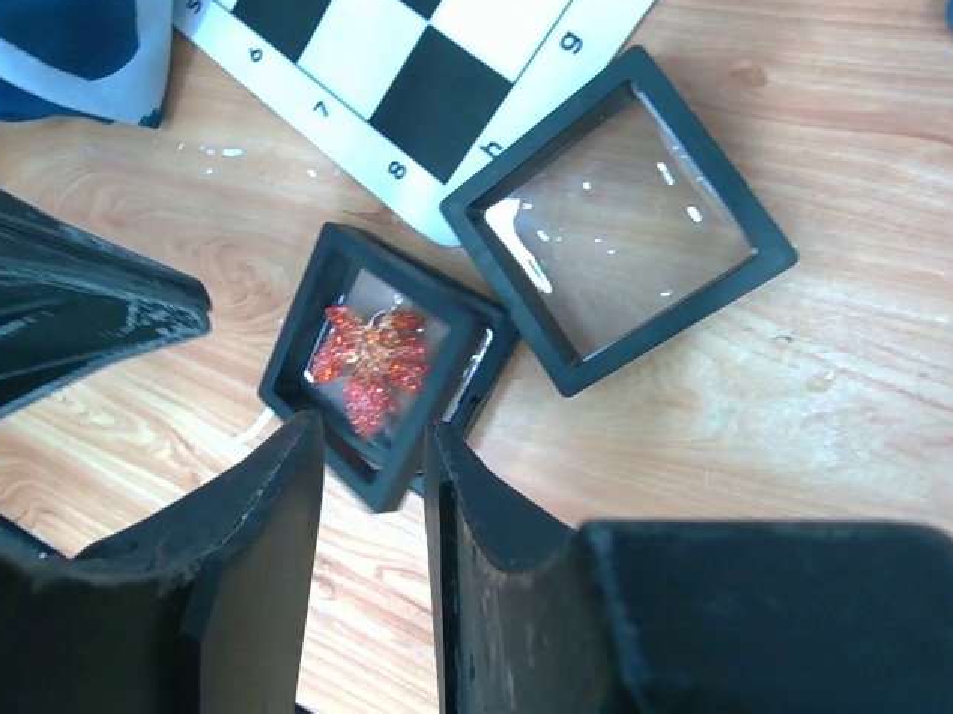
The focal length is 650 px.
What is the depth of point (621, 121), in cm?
18.6
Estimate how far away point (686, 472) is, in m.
0.19
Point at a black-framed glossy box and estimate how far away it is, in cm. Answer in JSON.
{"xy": [612, 224], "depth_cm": 19.1}
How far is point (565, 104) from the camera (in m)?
0.18
